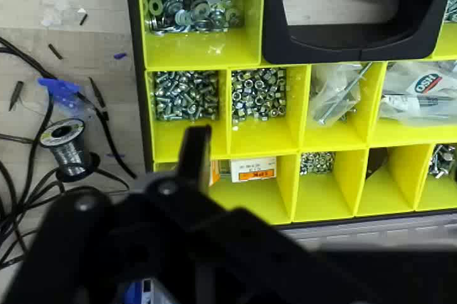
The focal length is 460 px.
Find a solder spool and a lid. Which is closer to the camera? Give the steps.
Solder spool: at (69, 149), depth ≈ 53.9 cm
Lid: at (404, 233), depth ≈ 60.1 cm
Compare the depths: 53.9 < 60.1
Closer: solder spool
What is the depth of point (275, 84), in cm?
55.1
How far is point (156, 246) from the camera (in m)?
0.114
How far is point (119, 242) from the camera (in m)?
0.109
